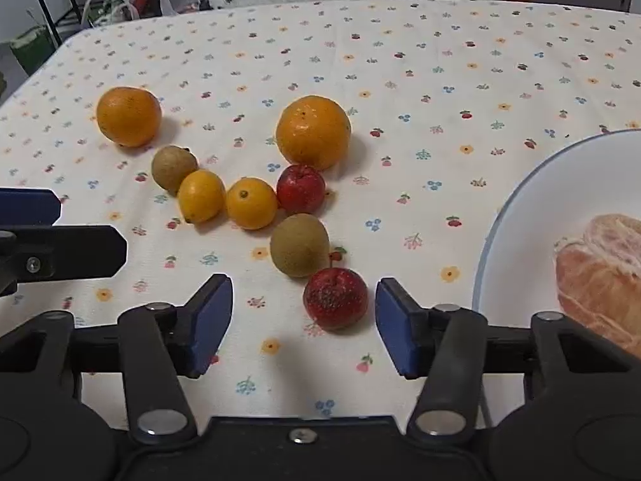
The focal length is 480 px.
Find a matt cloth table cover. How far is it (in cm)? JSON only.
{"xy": [453, 95], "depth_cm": 29.0}
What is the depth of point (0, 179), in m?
0.30
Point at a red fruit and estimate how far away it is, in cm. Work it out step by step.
Location: (333, 293)
Endpoints: (329, 267), (341, 328)
Apparent span = √((341 − 329)² + (328 − 267)²) = 62 px
Real span ≈ 2.5 cm
Distance = focal length × real span / apparent span = 480 × 2.5 / 62 = 19.4 cm
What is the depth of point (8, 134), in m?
0.35
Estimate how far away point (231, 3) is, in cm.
67.3
